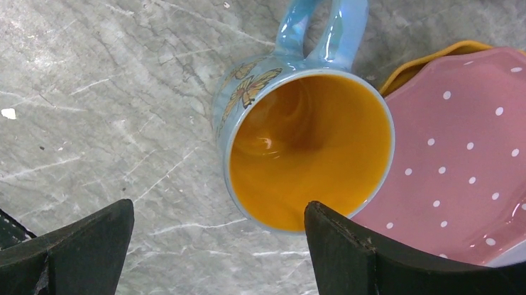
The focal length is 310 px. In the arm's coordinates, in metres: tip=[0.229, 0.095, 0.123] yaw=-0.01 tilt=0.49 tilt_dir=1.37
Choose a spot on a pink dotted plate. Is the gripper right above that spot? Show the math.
Pink dotted plate: at (463, 156)
Going straight down, the gripper lands at: (210, 137)
Error right in the picture ≈ 0.214 m
Error up in the picture ≈ -0.016 m
Picture right, in the arm's axes = (cos(yaw), sin(yaw)) = (cos(-0.01), sin(-0.01)) = (1.000, -0.010)
Picture up, in the arm's axes = (-sin(yaw), cos(yaw)) = (0.010, 1.000)
Move = error right × picture right + error up × picture up = 0.214 × (1.000, -0.010) + (-0.016) × (0.010, 1.000) = (0.214, -0.018) m
New position = tip + move = (0.229, 0.095) + (0.214, -0.018) = (0.443, 0.077) m
Length of the move = √(0.214² + (-0.018)²) = 0.215 m
Lined up (within 0.02 m)? 0.215 ≥ 0.02, so no
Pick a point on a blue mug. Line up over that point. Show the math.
Blue mug: at (307, 149)
Going straight down, the gripper lands at: (210, 137)
Error right in the picture ≈ 0.072 m
Error up in the picture ≈ -0.001 m
Picture right, in the arm's axes = (cos(yaw), sin(yaw)) = (cos(-0.01), sin(-0.01)) = (1.000, -0.010)
Picture up, in the arm's axes = (-sin(yaw), cos(yaw)) = (0.010, 1.000)
Move = error right × picture right + error up × picture up = 0.072 × (1.000, -0.010) + (-0.001) × (0.010, 1.000) = (0.072, -0.002) m
New position = tip + move = (0.229, 0.095) + (0.072, -0.002) = (0.301, 0.093) m
Length of the move = √(0.072² + (-0.002)²) = 0.072 m
Lined up to begin with (within 0.02 m)? 0.072 ≥ 0.02, so no
